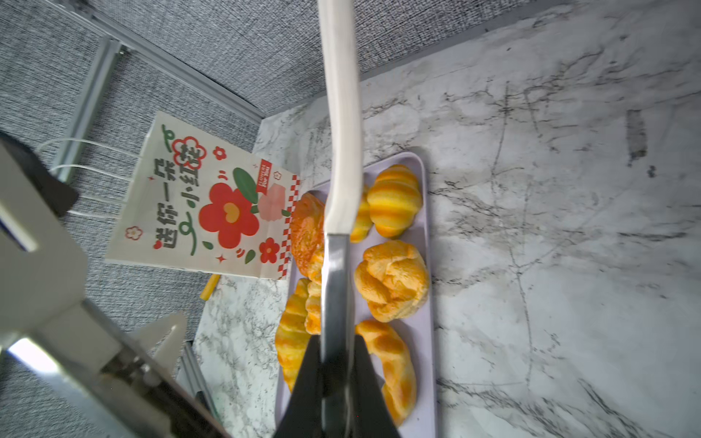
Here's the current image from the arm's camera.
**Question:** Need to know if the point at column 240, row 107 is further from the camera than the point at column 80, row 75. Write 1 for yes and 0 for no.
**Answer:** 1

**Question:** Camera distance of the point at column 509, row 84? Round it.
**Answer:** About 27 cm.

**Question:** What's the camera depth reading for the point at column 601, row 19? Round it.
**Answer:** Looks like 23 cm.

